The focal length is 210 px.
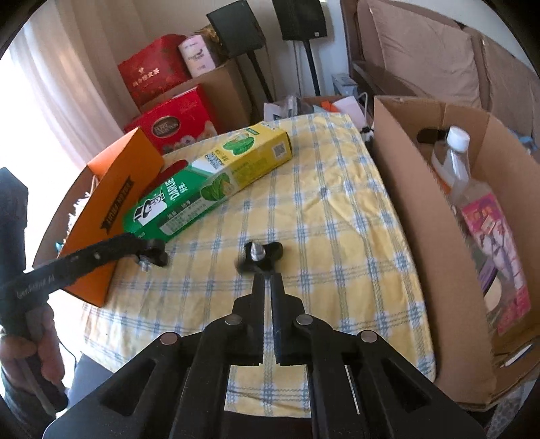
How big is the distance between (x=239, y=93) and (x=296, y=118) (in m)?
0.464

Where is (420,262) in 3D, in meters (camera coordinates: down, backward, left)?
(0.035, -0.147, -0.140)

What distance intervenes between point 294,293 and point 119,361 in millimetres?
210

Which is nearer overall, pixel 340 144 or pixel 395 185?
pixel 395 185

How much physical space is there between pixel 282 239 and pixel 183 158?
0.889ft

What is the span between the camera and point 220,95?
2.015ft

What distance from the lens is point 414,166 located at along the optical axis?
0.145m

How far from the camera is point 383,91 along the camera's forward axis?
0.383 metres

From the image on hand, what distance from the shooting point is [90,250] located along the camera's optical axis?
0.108 meters

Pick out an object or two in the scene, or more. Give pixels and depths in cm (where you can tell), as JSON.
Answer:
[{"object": "clear bottle", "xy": [456, 162]}, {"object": "cardboard box", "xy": [415, 236], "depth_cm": 15.8}, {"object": "held knob", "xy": [157, 257], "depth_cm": 16.6}, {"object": "checked tablecloth", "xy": [321, 203], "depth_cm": 20.7}]

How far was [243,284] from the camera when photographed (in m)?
0.178

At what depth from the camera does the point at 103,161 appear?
1.155ft

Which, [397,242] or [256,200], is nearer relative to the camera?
[397,242]

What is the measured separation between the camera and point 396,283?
0.138 metres

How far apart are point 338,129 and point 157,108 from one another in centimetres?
58.6

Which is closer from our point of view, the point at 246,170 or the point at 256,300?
the point at 256,300

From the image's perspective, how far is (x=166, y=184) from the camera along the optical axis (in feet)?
0.773

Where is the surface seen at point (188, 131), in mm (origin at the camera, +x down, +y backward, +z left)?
(-320, -628, 262)
